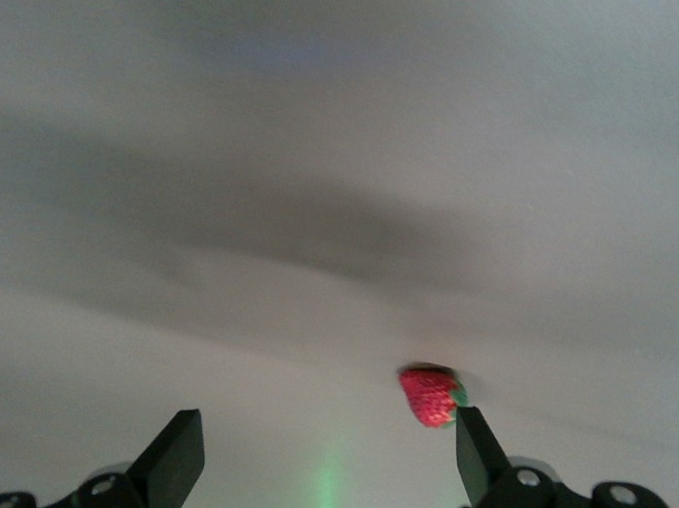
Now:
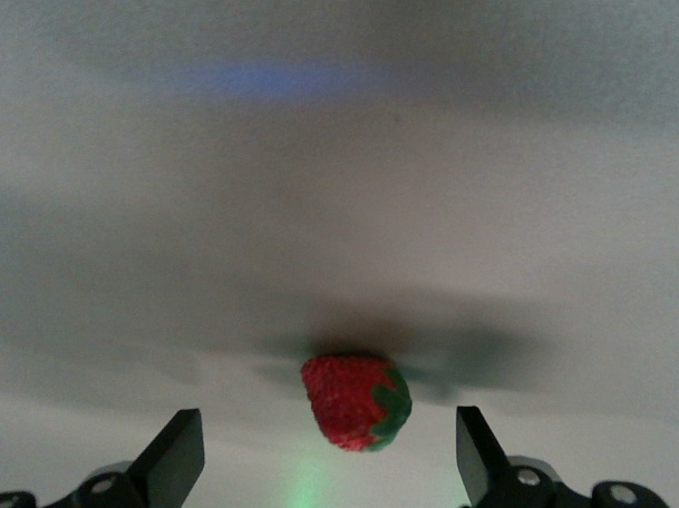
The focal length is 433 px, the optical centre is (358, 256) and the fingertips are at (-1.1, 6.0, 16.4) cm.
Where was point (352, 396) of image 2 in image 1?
[438, 392]
